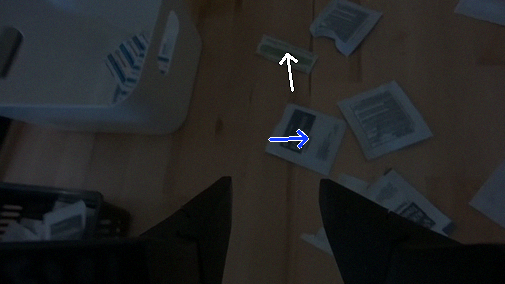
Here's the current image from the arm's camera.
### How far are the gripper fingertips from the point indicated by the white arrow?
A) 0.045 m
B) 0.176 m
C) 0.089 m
B)

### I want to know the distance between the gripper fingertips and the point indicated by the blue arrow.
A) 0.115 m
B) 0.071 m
A)

